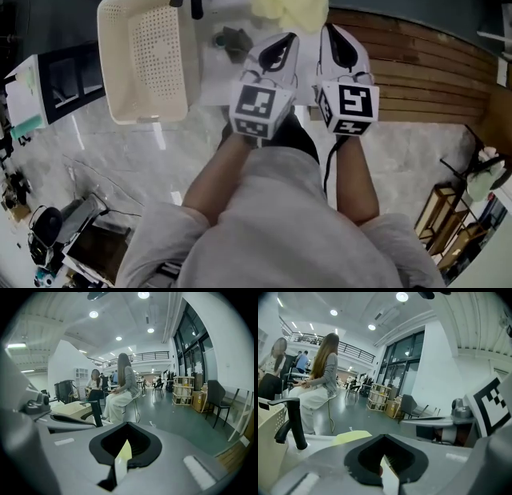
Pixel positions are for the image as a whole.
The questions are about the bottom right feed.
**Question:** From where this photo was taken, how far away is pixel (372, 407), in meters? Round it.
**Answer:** 2.27 meters

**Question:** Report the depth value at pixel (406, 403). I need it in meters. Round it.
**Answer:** 1.56 meters

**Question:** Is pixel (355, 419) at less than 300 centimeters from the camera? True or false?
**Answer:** true

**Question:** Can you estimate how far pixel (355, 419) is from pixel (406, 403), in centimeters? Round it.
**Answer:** 120 centimeters

